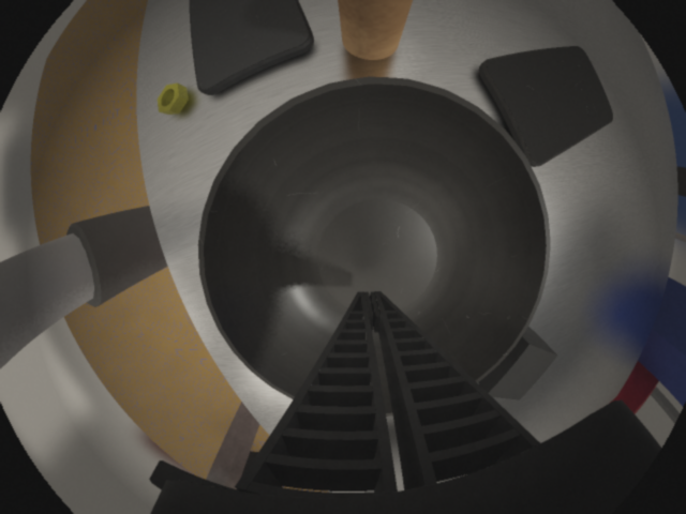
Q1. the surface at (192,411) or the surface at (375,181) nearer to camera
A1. the surface at (375,181)

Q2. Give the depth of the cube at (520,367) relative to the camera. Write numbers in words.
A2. ten centimetres

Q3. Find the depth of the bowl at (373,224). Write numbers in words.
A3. twelve centimetres

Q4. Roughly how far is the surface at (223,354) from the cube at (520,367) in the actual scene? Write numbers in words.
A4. twenty-one centimetres

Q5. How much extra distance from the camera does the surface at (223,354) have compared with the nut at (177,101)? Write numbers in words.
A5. six centimetres

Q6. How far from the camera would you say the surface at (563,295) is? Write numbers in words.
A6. thirteen centimetres

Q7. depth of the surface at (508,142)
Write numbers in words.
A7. six centimetres

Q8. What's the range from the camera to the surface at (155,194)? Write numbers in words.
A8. twelve centimetres

